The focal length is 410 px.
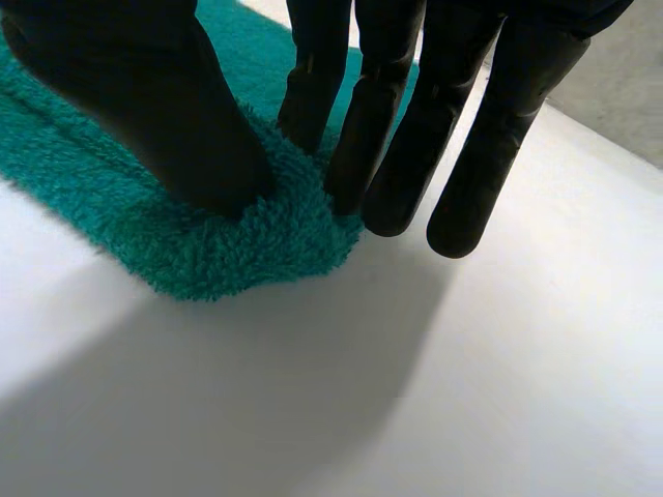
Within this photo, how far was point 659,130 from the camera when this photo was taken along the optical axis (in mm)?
522

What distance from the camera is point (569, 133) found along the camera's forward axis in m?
0.50

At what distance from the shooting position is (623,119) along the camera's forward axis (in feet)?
1.75

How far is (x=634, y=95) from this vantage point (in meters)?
0.52

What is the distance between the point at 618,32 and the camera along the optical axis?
0.50 m

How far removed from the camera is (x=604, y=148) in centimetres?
50.7

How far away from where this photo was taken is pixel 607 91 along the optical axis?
53.1cm
